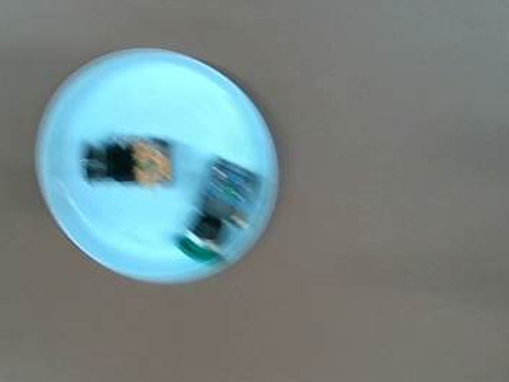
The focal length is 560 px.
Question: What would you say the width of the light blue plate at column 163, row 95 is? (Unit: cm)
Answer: 19.4

